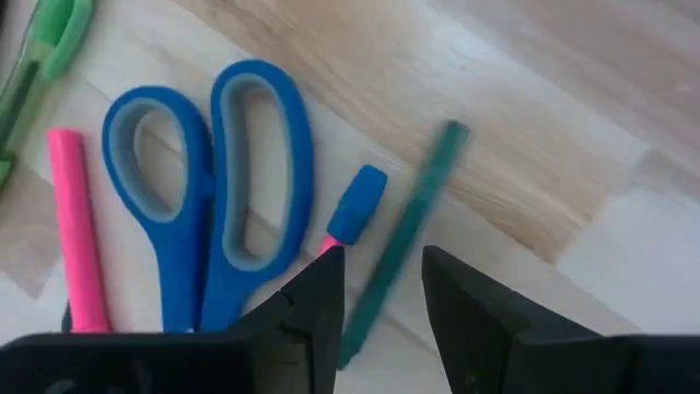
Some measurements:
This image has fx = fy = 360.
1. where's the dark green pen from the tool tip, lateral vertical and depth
right by 0.005 meters / up by 0.001 meters / forward by 0.007 meters
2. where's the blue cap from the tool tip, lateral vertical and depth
left by 0.009 meters / up by 0.015 meters / forward by 0.007 meters
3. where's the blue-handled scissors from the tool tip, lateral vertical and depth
left by 0.059 meters / up by 0.014 meters / forward by 0.017 meters
